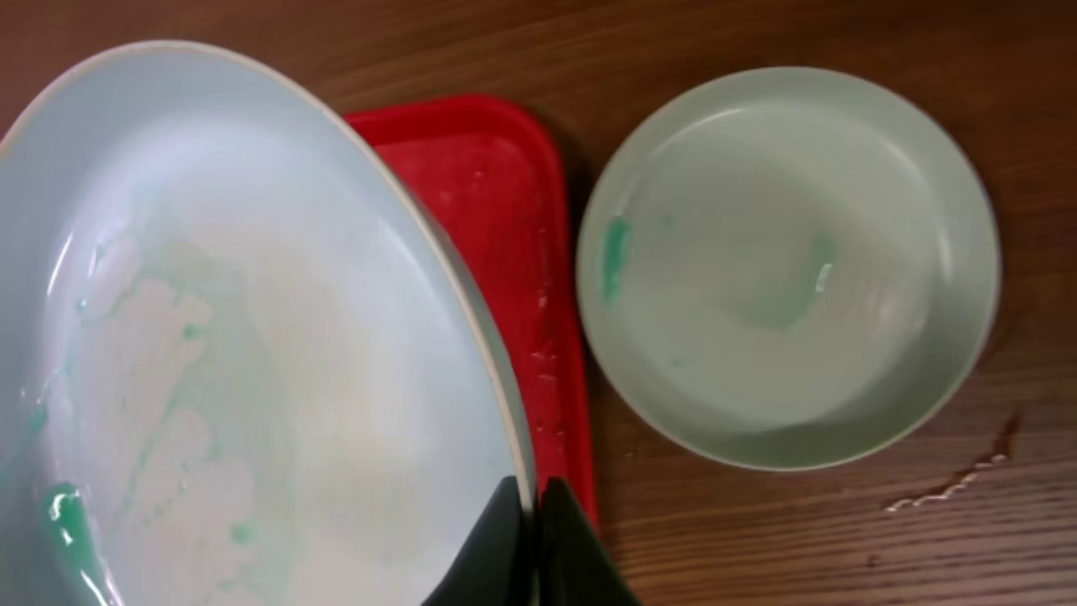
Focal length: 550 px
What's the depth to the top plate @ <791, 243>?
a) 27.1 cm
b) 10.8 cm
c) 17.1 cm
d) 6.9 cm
a
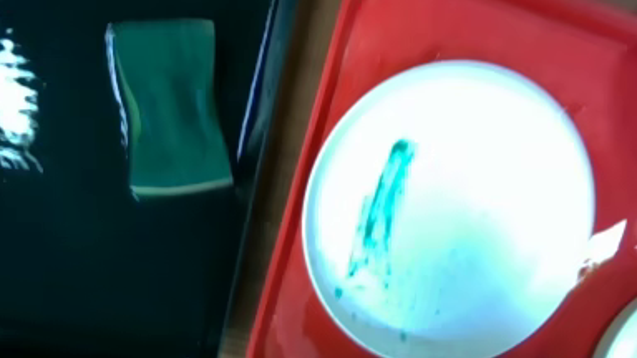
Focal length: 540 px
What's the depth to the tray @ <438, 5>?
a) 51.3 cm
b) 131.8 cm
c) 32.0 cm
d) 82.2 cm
c
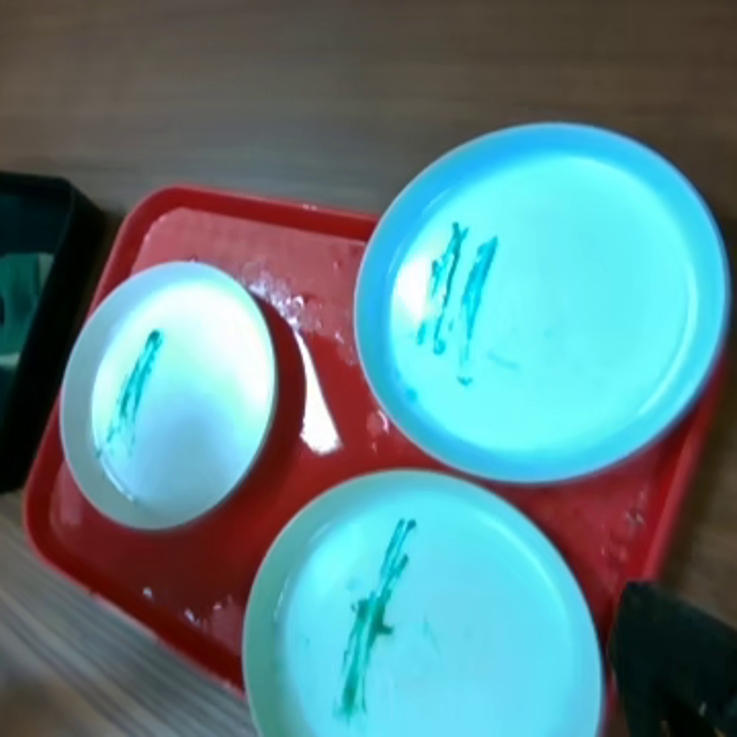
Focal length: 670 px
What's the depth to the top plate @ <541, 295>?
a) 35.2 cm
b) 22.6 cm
a
